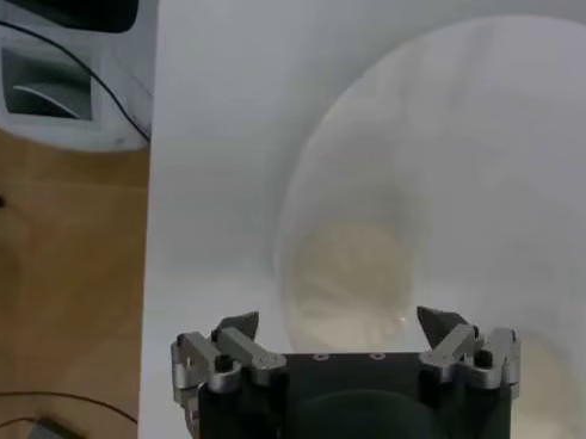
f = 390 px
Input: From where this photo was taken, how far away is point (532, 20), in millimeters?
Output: 238 mm
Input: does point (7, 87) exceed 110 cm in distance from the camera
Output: no
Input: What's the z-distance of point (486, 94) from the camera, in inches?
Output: 9.9 in
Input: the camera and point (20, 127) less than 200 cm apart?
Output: yes
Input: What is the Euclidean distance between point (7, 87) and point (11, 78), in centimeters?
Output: 2.0 cm
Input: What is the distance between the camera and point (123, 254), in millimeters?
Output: 1019 mm
